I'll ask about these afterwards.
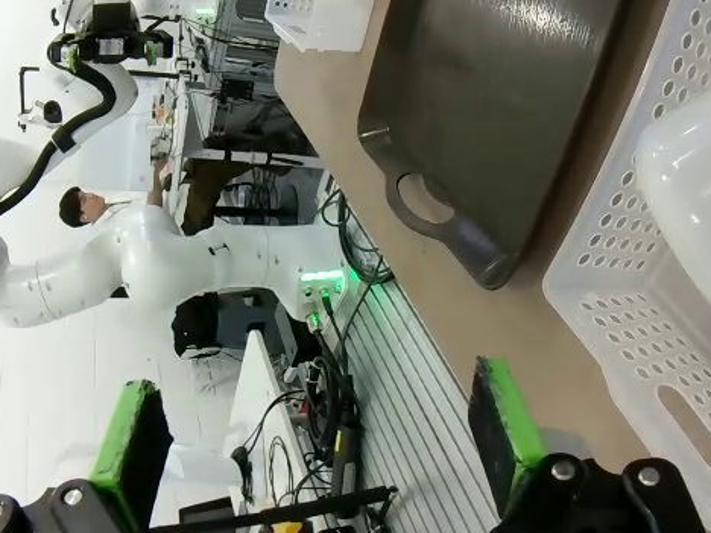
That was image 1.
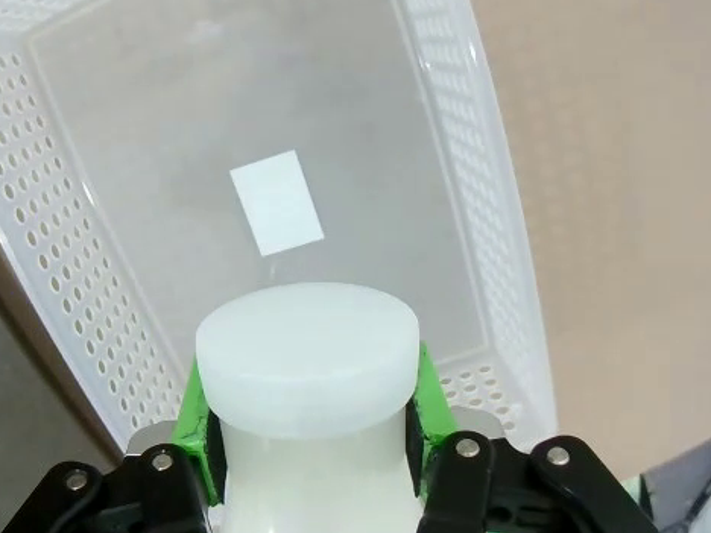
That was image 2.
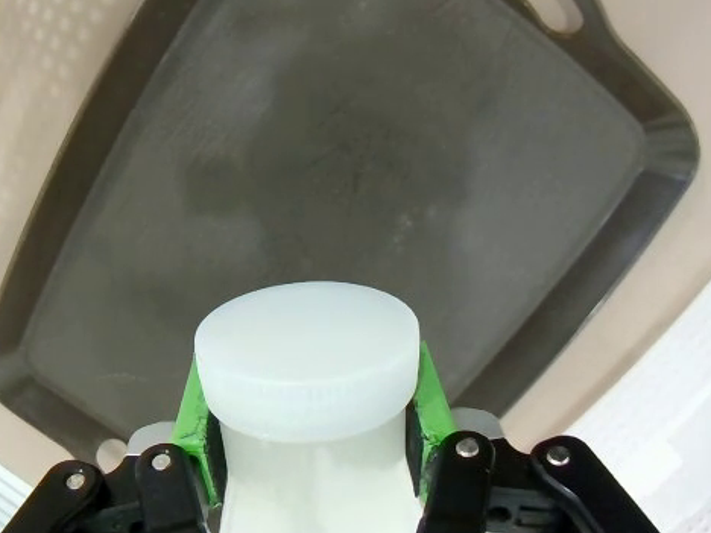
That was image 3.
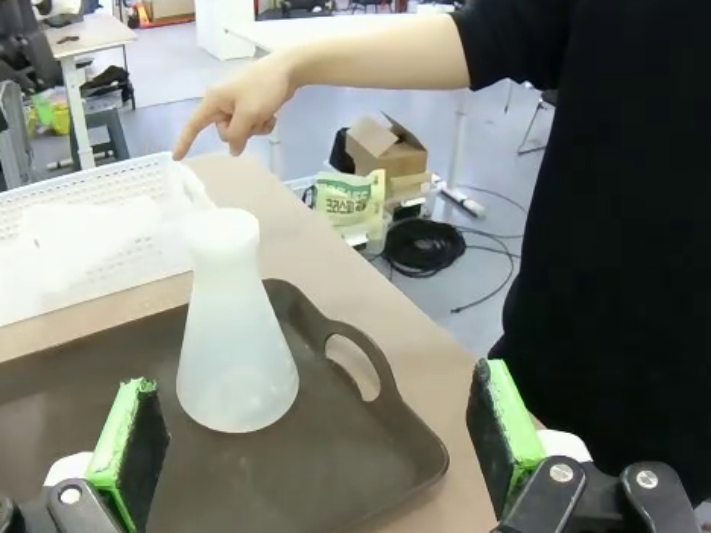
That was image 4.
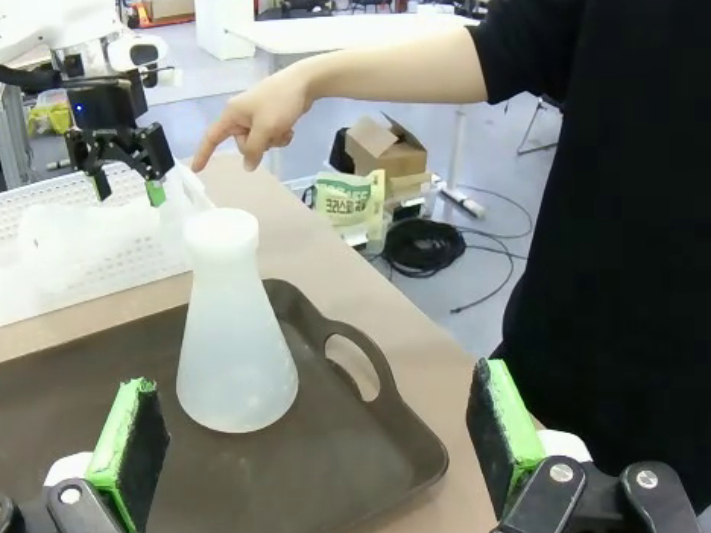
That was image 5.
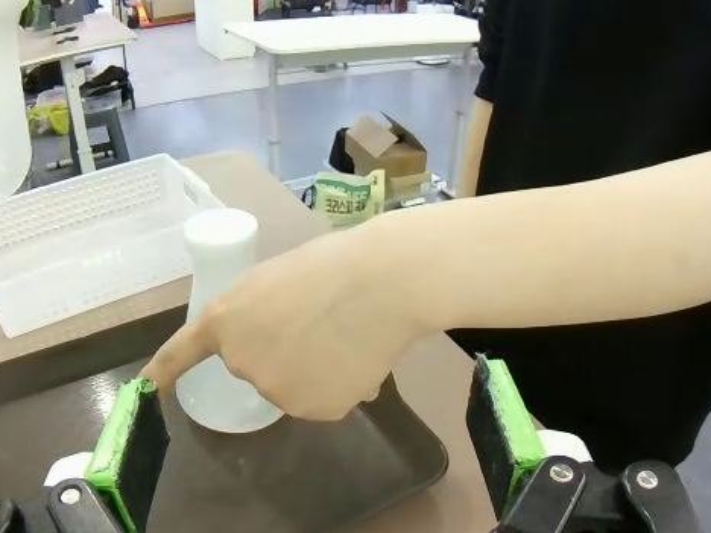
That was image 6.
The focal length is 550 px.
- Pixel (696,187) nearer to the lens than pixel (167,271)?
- yes
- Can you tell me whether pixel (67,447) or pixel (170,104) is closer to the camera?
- pixel (67,447)
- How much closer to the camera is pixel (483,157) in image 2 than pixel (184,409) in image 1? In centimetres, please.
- 273.0 cm
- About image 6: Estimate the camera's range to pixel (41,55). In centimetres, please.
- 180.7 cm
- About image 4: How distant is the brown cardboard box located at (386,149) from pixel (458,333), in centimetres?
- 74.7 cm
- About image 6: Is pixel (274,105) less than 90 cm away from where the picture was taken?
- no
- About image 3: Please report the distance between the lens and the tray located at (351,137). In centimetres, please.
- 27.3 cm
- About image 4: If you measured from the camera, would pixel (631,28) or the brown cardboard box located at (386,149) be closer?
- pixel (631,28)
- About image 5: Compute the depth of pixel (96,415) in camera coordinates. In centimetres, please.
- 42.7 cm
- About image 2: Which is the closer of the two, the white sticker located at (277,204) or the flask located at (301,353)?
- the flask
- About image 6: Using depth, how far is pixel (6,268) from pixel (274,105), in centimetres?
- 153.1 cm
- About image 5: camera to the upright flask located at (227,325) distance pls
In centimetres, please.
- 37.4 cm
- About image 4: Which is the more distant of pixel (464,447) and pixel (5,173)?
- pixel (5,173)
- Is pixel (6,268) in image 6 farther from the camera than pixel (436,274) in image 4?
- no
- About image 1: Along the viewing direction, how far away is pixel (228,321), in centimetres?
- 306.8 cm
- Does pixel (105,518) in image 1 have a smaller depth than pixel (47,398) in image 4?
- yes
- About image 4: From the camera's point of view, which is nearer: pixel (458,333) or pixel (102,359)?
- pixel (102,359)
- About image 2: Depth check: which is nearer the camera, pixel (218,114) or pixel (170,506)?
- pixel (170,506)
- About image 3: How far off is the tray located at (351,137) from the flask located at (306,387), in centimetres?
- 18.6 cm
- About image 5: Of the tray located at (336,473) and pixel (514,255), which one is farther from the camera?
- pixel (514,255)
